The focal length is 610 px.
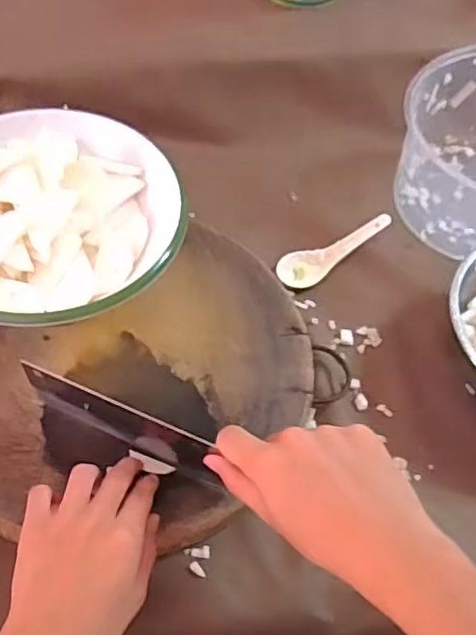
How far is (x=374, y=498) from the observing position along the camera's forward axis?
352 millimetres

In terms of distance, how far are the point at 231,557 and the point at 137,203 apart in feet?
1.04

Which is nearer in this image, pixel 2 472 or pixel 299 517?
pixel 299 517

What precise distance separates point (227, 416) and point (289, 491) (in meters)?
0.16

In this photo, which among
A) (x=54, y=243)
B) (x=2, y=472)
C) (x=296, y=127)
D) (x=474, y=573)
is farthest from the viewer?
(x=296, y=127)

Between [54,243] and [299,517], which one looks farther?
[54,243]

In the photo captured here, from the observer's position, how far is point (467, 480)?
0.56m

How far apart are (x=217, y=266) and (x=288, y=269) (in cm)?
9.5

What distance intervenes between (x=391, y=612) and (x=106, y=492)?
19.4 centimetres

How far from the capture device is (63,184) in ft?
1.73

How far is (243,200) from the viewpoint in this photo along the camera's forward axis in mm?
714

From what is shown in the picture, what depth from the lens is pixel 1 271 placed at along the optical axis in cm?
48.8

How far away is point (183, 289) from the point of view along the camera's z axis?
0.59 m

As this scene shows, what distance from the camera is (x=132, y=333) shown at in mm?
551

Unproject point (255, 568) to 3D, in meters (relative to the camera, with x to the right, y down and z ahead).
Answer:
(0.014, 0.202, 0.466)

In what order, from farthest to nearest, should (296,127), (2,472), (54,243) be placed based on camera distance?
(296,127), (54,243), (2,472)

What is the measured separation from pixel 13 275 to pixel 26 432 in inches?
5.14

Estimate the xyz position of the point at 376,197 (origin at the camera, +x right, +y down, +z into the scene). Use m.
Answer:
(0.135, -0.115, 0.732)

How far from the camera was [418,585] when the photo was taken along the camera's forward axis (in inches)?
12.99

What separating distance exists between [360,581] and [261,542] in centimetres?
14.5

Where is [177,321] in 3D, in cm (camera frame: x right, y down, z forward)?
(-5.9, 0.7, 56.6)

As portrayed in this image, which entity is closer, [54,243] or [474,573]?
[474,573]

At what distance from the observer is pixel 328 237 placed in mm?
720
